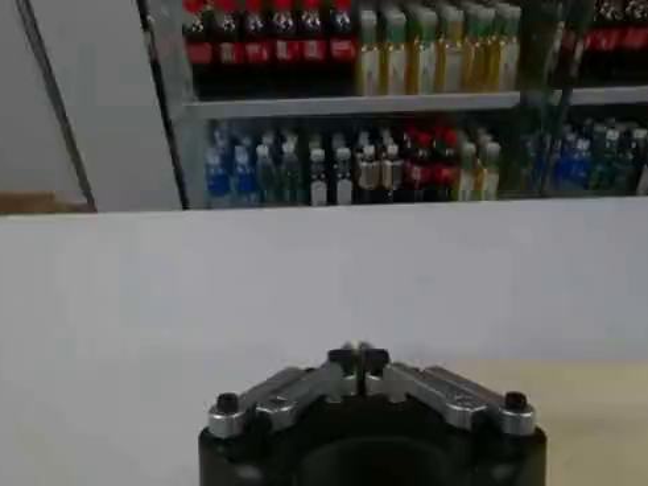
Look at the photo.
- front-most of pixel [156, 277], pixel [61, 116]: pixel [156, 277]
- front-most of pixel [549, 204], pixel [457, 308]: pixel [457, 308]
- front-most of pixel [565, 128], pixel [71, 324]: pixel [71, 324]
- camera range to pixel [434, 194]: 128.8 cm
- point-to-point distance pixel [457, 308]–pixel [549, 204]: 22.1 cm
